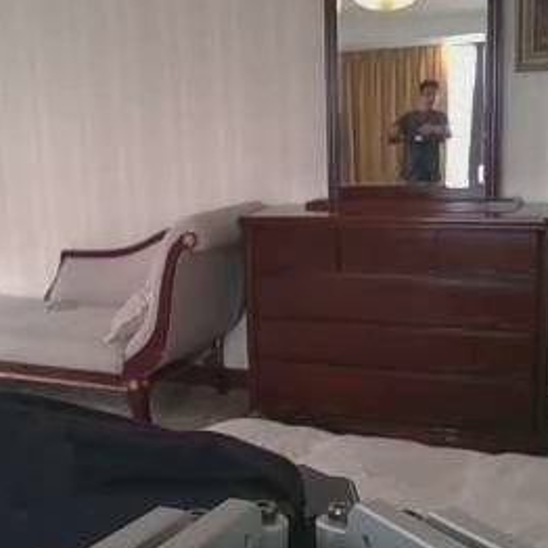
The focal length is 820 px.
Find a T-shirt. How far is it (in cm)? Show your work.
Position in the image: (421, 160)
Edges: (421, 109), (421, 180)
Span in pixels = 180 - 109 = 71 px
Physical span ≈ 28.5 cm
Distance from the camera = focal length · physical span / span in pixels = 820 · 28.5 / 71 = 329.2 cm
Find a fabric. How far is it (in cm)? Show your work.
Position in the image: (379, 78)
Edges: (392, 48), (399, 181)
Span in pixels = √((399 - 392)² + (181 - 48)²) = 133 px
Physical span ≈ 53.6 cm
Distance from the camera = focal length · physical span / span in pixels = 820 · 53.6 / 133 = 330.5 cm
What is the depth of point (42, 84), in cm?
401.3
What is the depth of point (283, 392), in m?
3.298
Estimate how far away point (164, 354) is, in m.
3.193
